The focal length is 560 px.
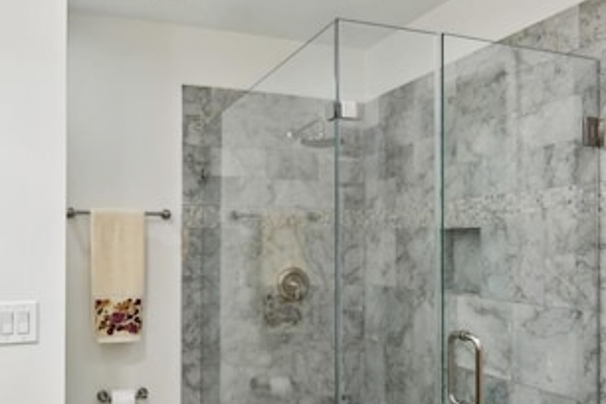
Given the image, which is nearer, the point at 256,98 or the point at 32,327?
the point at 32,327

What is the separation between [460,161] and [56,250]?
1362 millimetres

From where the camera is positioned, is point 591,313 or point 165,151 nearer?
point 591,313

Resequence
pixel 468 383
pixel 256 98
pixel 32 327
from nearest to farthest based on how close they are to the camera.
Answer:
1. pixel 32 327
2. pixel 468 383
3. pixel 256 98

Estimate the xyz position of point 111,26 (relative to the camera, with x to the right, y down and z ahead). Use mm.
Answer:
(-958, -862, 2804)

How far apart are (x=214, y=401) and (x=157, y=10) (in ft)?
6.36

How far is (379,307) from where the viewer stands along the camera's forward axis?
78.3 inches

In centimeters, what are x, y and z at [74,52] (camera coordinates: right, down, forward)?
(-112, -72, 271)

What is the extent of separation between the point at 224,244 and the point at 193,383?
2.50ft

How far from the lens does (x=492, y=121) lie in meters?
2.05

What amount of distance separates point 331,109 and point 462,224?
59 cm

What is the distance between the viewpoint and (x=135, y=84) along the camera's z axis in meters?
2.83

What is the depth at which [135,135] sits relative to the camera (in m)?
2.81

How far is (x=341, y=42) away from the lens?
1854mm

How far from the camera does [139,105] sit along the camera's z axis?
9.28 feet

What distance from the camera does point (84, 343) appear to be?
8.60ft

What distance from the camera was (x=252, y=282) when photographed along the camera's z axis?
94.2 inches

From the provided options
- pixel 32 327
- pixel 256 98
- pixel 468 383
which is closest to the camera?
pixel 32 327

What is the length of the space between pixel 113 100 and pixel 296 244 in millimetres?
1304

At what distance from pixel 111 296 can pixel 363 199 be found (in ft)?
4.44

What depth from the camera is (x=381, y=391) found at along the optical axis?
6.51 feet

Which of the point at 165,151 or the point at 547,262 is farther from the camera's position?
the point at 165,151

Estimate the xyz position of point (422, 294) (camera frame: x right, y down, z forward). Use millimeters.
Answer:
(402, 321, 1947)
